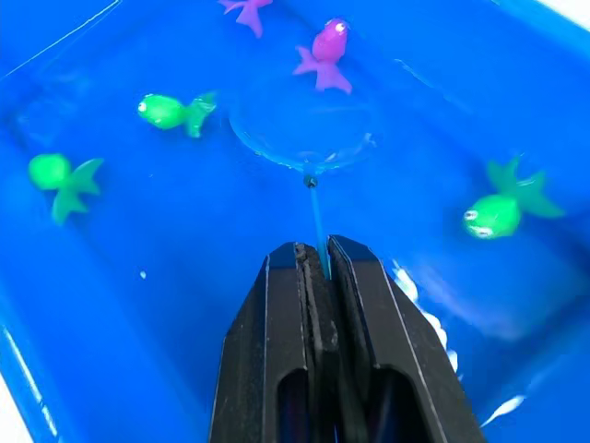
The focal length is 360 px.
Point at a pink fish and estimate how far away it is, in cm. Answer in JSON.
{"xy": [328, 48], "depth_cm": 17.5}
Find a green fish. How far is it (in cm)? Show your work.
Pixel: (494, 216)
Opposite edges: (467, 210), (544, 182)
Size in the image = √((544 - 467)² + (210 - 182)²) = 82 px
Physical size ≈ 3.5 cm
Distance = focal length × physical size / size in the image = 360 × 3.5 / 82 = 15.4 cm
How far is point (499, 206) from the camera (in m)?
0.143
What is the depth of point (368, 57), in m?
0.180
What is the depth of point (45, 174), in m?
0.168
